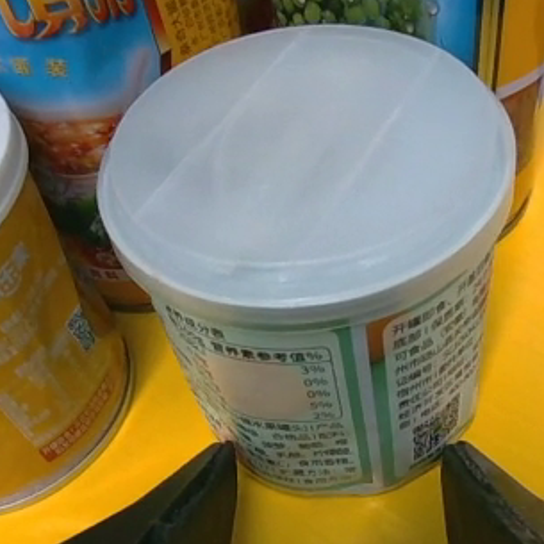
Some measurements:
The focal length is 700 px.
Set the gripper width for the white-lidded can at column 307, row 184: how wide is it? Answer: 0.062 metres.
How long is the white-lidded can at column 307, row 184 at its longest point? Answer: 0.088 metres.
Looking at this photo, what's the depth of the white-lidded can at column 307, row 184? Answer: 0.107 metres.
